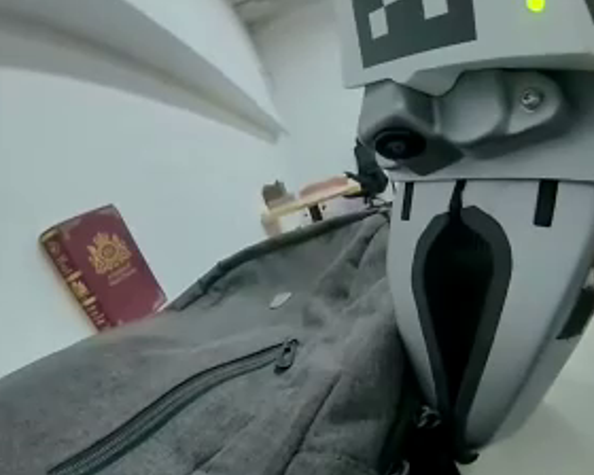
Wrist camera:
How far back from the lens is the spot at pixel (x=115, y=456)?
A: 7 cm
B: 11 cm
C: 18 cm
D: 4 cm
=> B: 11 cm
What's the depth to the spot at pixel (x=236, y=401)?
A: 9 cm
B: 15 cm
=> B: 15 cm
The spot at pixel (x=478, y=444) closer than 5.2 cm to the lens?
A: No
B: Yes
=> A: No
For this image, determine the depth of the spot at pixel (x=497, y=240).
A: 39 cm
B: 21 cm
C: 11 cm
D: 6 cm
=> C: 11 cm
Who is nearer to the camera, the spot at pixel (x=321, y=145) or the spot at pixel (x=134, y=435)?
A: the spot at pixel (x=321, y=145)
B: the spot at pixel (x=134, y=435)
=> B: the spot at pixel (x=134, y=435)
